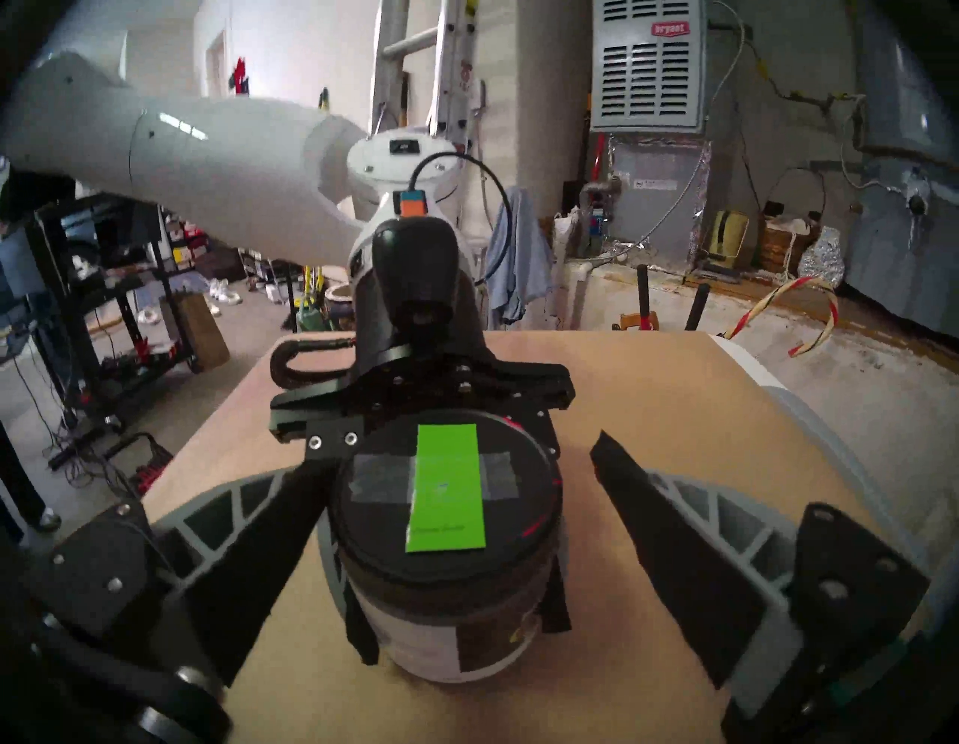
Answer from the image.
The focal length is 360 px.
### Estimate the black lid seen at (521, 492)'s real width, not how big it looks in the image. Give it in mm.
Close to 63mm.

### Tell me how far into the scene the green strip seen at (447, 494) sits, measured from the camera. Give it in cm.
It's roughly 9.7cm from the lens.

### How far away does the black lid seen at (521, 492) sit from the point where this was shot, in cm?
Close to 9.8cm.

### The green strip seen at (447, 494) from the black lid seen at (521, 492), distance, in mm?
It's about 20mm.

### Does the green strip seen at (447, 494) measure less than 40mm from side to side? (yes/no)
Yes.

